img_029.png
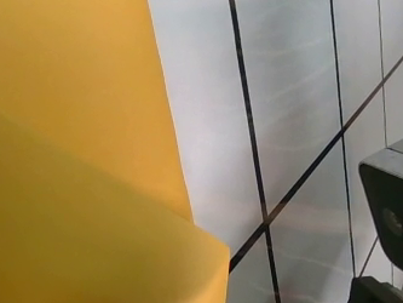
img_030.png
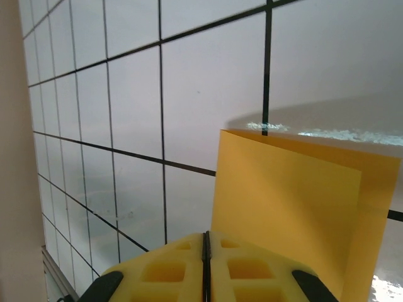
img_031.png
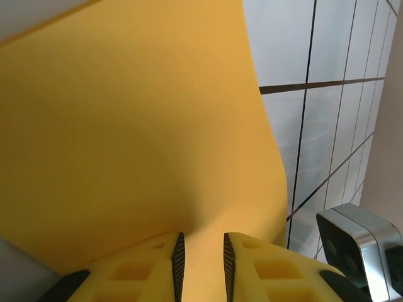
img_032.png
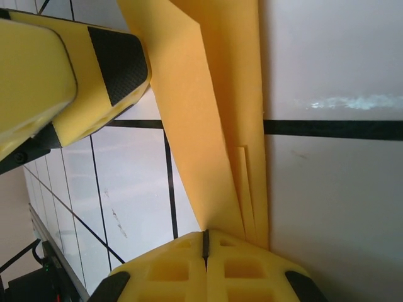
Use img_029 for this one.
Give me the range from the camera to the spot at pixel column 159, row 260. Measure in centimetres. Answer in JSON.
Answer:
{"result_cm": 10.4}
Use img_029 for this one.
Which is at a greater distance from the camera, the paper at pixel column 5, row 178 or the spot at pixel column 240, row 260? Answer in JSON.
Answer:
{"result": "spot at pixel column 240, row 260"}
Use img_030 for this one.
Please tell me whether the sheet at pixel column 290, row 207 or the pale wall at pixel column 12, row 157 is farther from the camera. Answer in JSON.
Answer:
{"result": "pale wall"}
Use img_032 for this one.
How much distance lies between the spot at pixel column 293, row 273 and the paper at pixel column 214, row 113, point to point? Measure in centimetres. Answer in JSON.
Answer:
{"result_cm": 4.7}
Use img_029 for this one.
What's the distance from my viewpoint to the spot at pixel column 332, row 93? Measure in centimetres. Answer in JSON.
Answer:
{"result_cm": 23.9}
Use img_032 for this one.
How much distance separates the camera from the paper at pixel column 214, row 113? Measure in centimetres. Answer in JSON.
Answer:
{"result_cm": 7.4}
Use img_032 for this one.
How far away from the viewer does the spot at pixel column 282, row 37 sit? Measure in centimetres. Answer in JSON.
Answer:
{"result_cm": 6.2}
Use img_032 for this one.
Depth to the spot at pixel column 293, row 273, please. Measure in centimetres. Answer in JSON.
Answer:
{"result_cm": 6.1}
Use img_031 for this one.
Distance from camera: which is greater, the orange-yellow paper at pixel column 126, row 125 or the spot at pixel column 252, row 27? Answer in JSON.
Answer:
{"result": "spot at pixel column 252, row 27"}
